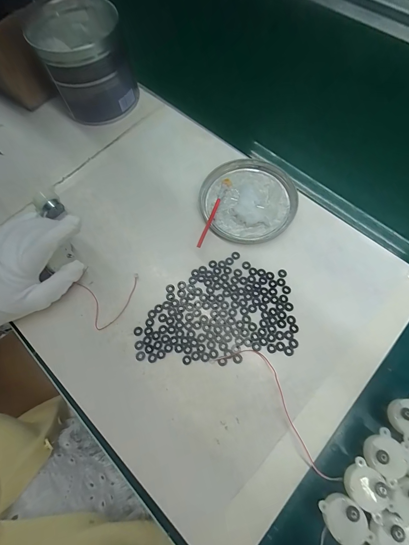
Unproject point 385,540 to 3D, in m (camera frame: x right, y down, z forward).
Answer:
(0.148, 0.220, 0.201)

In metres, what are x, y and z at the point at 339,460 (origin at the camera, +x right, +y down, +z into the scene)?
(0.132, 0.184, 0.243)

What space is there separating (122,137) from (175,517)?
49.1cm

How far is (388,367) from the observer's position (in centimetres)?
27.3

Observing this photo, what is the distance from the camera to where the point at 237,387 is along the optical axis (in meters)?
0.270

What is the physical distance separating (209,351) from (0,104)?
0.548 m

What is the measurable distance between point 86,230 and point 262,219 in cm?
24.1

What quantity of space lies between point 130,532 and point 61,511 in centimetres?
7.1

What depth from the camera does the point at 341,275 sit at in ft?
1.041

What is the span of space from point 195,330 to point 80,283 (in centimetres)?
15.7

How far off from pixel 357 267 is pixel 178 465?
0.995 ft

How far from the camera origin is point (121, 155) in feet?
1.303

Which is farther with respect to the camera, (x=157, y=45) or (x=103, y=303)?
(x=157, y=45)

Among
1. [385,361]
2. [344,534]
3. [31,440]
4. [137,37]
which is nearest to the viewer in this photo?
[344,534]

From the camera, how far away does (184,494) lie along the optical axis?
0.234 meters

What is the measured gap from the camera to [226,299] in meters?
0.307

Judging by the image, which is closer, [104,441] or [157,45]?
[104,441]

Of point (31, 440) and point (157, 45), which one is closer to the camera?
point (31, 440)

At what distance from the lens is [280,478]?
0.783 ft

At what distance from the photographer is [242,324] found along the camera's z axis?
0.969 feet

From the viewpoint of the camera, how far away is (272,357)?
0.917 feet

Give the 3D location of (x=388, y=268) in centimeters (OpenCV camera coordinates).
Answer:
(22.8, -0.4, 31.6)

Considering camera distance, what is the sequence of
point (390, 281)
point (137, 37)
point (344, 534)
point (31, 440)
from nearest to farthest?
point (344, 534) → point (31, 440) → point (390, 281) → point (137, 37)
